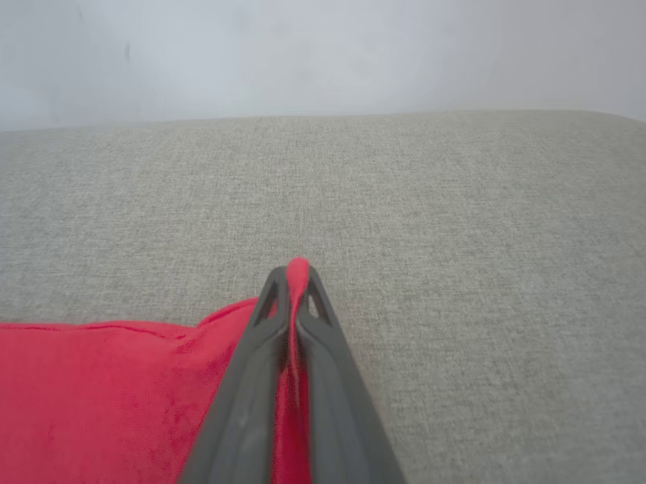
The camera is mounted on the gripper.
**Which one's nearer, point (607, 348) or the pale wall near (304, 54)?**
point (607, 348)

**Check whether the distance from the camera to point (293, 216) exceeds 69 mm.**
Yes

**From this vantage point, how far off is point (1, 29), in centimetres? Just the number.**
30.4

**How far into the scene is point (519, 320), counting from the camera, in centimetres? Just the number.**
12.6

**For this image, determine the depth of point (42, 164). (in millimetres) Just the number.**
191

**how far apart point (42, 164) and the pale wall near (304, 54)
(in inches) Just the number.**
10.3

